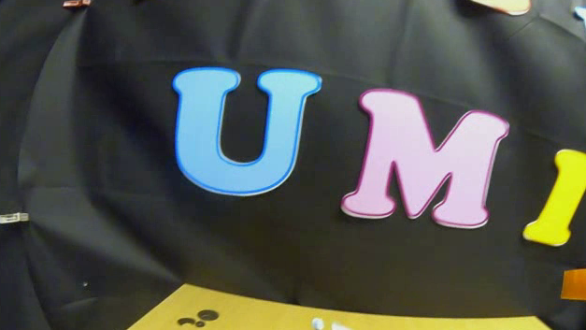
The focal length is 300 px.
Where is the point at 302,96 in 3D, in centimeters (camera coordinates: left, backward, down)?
(-1.5, -63.4, -16.8)

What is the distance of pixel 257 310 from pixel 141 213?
1.355 feet

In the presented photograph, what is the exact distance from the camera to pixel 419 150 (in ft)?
2.020

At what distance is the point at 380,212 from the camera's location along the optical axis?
0.636 meters

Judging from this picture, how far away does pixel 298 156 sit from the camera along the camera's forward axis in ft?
2.147

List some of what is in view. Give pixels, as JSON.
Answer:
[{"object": "toothbrush", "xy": [318, 327]}]

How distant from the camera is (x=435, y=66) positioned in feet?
1.961

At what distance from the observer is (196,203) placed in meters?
0.701

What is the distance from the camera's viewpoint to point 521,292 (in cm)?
57.8

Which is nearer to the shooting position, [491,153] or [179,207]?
[491,153]

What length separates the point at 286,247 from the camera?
68.4 centimetres

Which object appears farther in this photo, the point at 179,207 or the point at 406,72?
the point at 179,207

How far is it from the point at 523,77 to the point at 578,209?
0.444 metres

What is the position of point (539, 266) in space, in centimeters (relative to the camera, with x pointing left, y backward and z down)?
(-66.5, -56.4, 29.3)

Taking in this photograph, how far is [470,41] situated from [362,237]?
60.4 cm

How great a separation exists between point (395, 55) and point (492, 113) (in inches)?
10.65

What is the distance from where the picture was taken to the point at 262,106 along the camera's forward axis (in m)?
0.647
